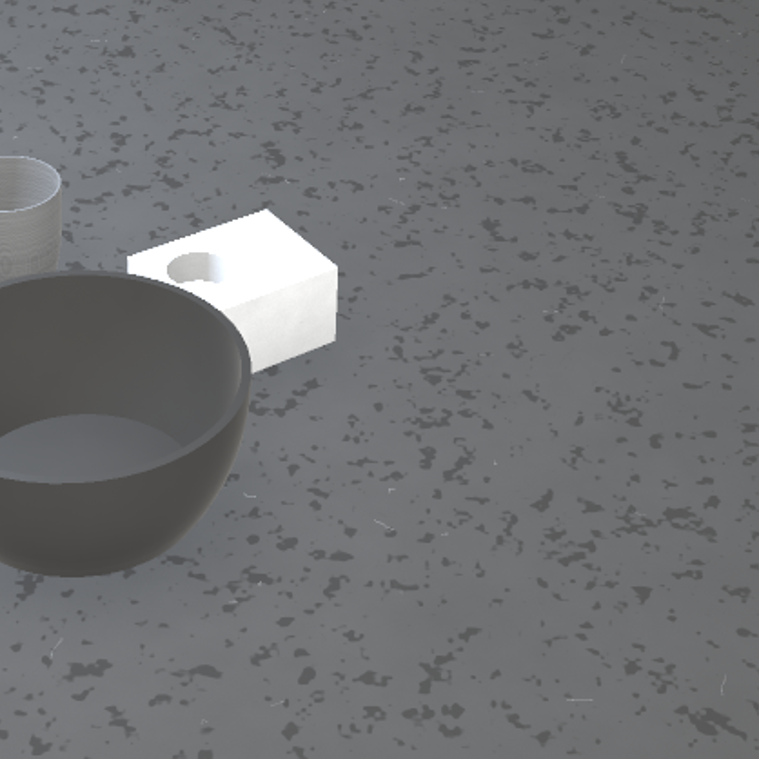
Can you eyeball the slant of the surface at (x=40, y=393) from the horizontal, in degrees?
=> 64°.
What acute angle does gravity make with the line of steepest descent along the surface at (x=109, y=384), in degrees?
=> 25°.
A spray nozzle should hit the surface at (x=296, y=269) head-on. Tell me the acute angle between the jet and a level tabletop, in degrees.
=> 89°.
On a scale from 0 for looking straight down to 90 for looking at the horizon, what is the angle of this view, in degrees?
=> 53°.
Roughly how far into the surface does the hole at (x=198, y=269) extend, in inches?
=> 0.7 in.
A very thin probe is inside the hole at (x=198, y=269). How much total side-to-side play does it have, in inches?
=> 1.2 in.
